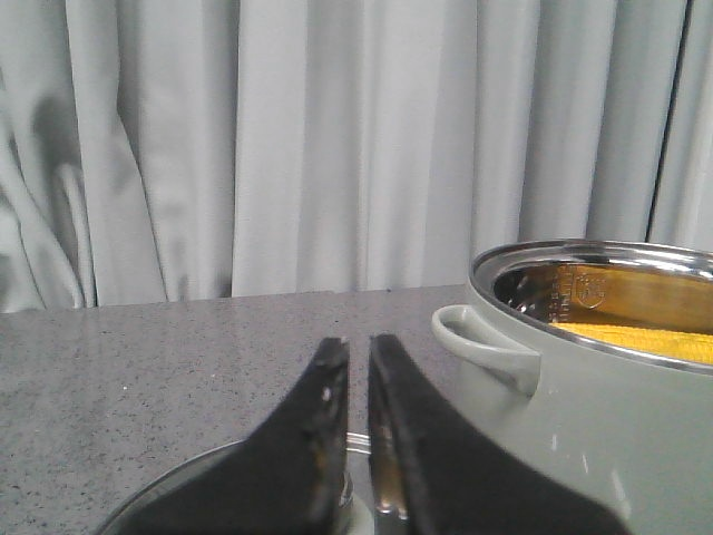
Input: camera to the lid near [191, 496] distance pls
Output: ~5.9cm
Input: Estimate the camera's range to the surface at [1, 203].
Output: ~63.7cm
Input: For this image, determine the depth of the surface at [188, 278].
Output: ~69.8cm
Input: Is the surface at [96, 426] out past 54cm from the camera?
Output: nope
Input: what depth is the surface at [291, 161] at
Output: ~67.6cm
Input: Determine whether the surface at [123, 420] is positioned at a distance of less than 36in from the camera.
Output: yep
